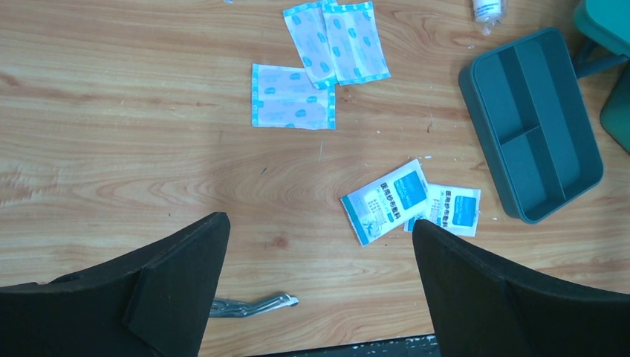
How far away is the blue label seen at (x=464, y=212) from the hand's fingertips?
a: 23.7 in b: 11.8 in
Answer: b
